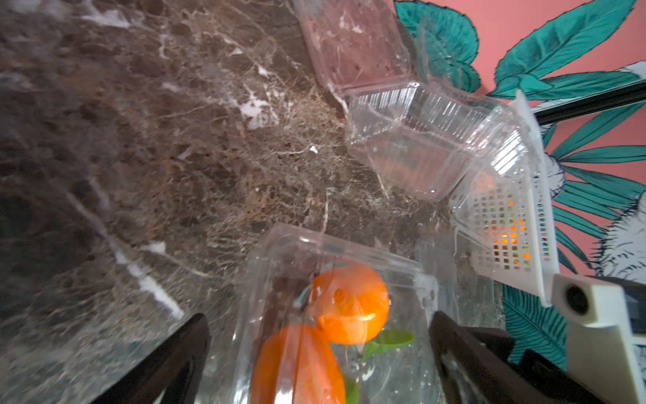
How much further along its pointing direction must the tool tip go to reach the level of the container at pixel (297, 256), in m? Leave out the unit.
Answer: 0.087
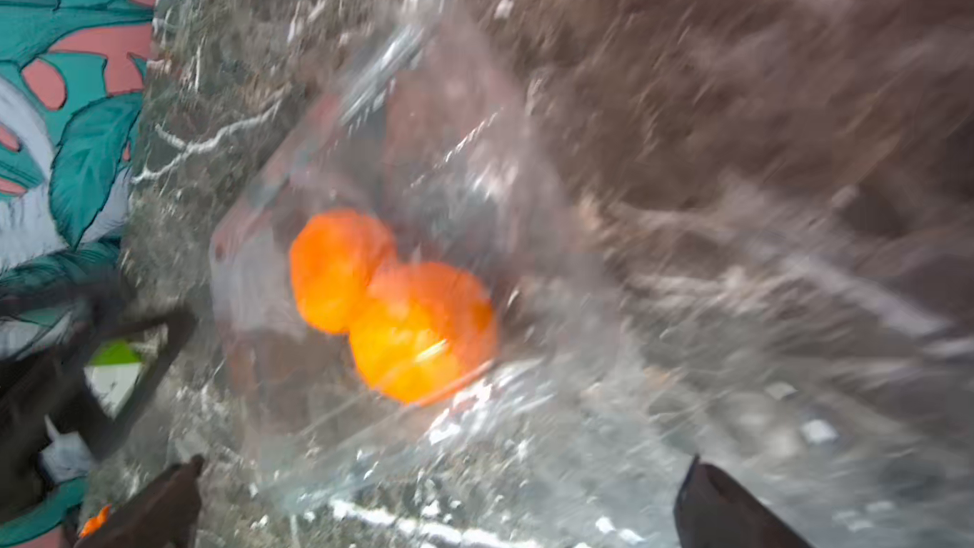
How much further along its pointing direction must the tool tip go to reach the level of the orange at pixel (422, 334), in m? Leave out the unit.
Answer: 0.078
